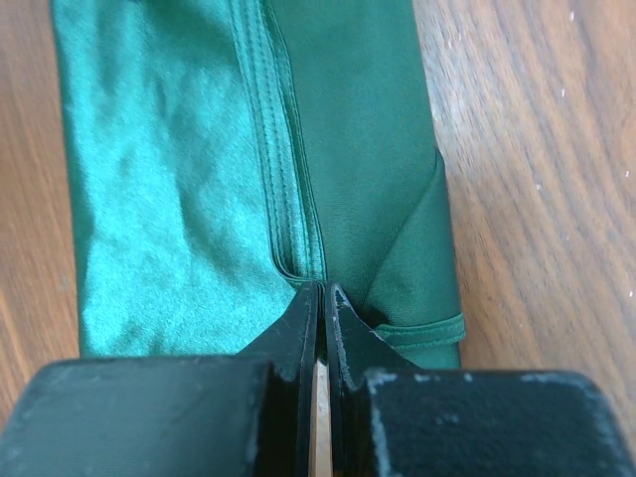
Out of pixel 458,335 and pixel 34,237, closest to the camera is pixel 458,335.
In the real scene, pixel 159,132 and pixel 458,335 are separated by 15 cm, point to point.
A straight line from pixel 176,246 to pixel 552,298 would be 15 cm long.
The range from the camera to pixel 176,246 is 17 cm.
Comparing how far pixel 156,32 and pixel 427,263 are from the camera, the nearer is pixel 427,263.
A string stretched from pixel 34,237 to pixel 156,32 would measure 13 cm.
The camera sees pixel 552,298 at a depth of 14 cm.
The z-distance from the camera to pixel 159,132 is 17 cm.
